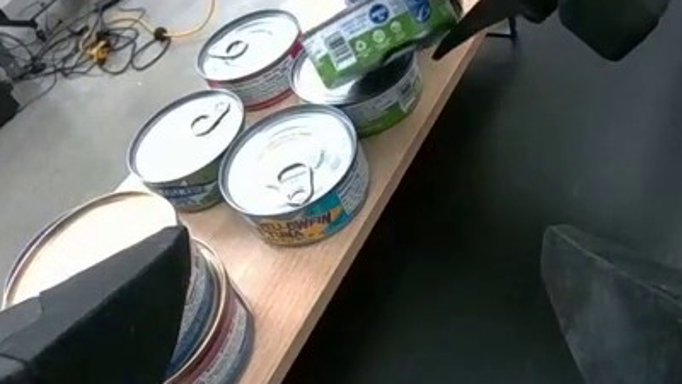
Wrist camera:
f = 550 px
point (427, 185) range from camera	37.8 centimeters
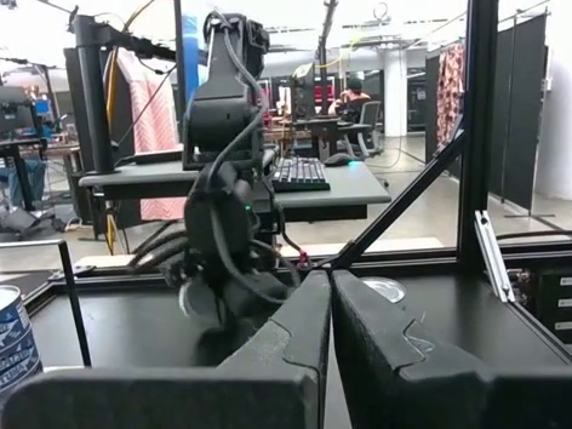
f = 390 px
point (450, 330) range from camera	49.2 centimeters
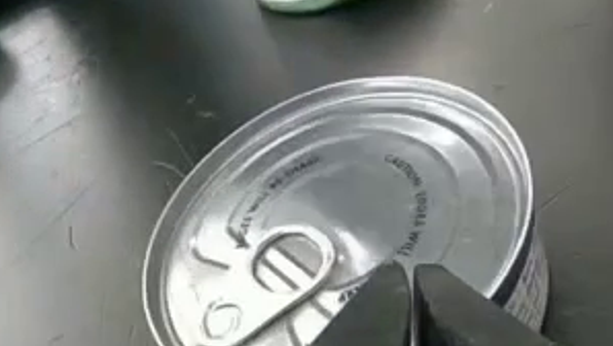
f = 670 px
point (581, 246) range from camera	14.9 centimeters
